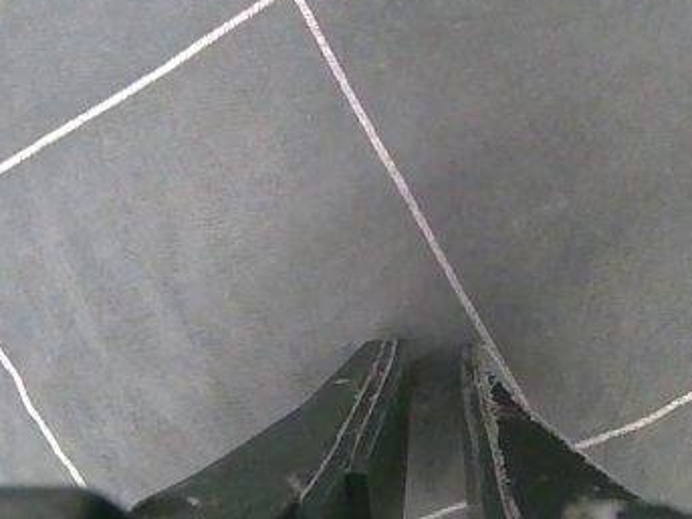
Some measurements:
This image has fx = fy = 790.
[request] Distance of the spot at [269, 168] from the lens?
[reply] About 5.8 inches from the camera.
[request] Compute the norm of the vector from the spot at [509, 495] to the spot at [21, 344].
[reply] That's roughly 4.8 inches.
[request] Depth reading at the spot at [598, 457]?
[reply] Roughly 5.8 inches from the viewpoint.
[request] Give me the depth of the spot at [220, 239].
[reply] Close to 6.0 inches.
[request] What's the camera depth reading for the spot at [509, 495]?
[reply] Somewhere near 2.9 inches.
